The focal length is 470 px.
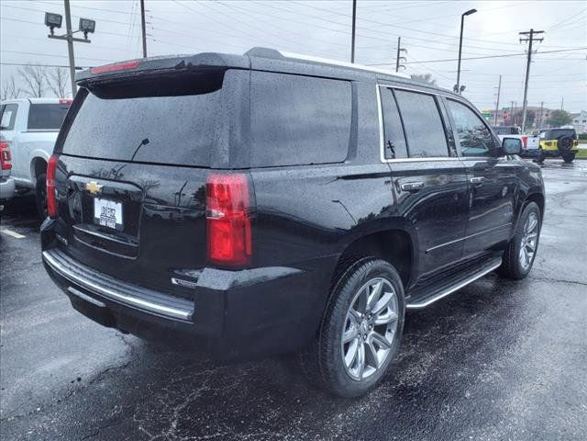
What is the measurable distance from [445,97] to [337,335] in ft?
7.38

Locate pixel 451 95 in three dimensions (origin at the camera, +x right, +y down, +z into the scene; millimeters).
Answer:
(1308, -1035, 3896)

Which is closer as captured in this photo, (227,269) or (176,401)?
(227,269)

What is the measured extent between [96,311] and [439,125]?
8.99 feet

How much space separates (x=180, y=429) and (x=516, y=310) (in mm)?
3070

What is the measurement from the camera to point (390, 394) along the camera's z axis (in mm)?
2869

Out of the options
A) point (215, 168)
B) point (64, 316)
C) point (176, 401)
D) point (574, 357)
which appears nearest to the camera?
point (215, 168)

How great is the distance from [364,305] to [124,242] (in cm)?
141

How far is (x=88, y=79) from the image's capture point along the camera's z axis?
2.82 metres

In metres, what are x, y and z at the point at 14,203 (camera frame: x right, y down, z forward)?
(-6.05, -0.37, 10.21)

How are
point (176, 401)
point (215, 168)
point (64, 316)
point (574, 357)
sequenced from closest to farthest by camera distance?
point (215, 168)
point (176, 401)
point (574, 357)
point (64, 316)

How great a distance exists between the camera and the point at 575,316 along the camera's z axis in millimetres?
4035

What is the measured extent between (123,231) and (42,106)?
729cm

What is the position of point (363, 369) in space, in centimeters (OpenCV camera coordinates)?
(42, 89, 283)

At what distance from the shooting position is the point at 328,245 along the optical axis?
2.43 metres

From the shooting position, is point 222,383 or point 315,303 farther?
point 222,383

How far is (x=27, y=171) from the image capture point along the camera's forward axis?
324 inches

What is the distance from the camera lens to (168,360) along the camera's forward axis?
3.28 meters

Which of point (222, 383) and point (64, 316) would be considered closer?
point (222, 383)

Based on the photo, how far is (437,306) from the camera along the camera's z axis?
430cm

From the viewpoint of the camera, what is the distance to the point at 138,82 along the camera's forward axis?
2543 millimetres

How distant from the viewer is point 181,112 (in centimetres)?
233

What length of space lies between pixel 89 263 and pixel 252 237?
4.02 feet
